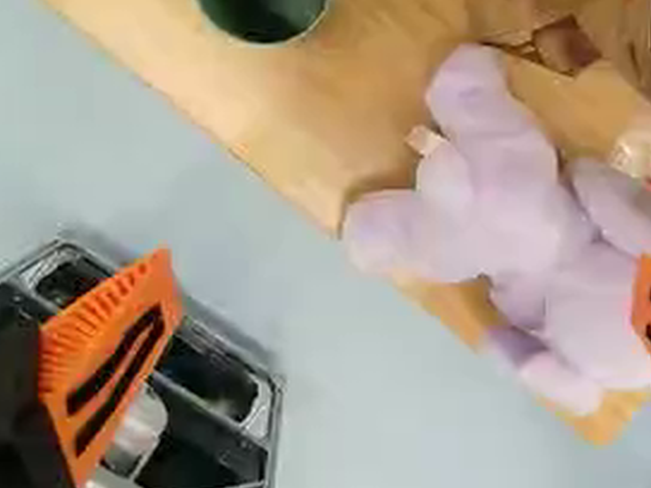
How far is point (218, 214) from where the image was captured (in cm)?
128.5

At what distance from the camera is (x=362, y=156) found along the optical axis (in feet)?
1.789

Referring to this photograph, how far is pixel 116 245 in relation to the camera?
51.18 inches

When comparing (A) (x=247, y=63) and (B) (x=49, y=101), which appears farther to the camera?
(B) (x=49, y=101)

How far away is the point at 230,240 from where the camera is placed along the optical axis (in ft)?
4.268

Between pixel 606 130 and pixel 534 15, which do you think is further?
pixel 606 130

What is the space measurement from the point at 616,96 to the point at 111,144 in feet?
3.361

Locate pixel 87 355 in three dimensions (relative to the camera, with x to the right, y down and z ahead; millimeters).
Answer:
(-54, 24, 147)

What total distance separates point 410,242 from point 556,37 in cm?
21.4

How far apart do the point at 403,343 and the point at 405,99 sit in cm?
92.3

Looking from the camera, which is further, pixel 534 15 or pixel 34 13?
pixel 34 13

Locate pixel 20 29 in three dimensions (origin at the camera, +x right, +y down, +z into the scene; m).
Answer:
(-0.605, -0.432, 1.177)

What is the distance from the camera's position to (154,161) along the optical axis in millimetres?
1253

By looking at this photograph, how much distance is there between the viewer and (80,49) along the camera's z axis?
1.188 m

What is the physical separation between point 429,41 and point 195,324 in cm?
96.1

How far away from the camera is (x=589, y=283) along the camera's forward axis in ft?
1.368

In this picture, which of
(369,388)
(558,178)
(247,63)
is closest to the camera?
(558,178)

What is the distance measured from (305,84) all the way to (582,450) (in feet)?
4.330

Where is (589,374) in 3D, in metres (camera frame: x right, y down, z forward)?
(0.195, 0.095, 0.421)

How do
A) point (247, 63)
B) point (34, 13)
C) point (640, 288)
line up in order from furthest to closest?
point (34, 13), point (247, 63), point (640, 288)

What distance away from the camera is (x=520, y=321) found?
1.678ft

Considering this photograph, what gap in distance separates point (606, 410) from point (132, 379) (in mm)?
593

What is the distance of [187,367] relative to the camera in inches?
51.17
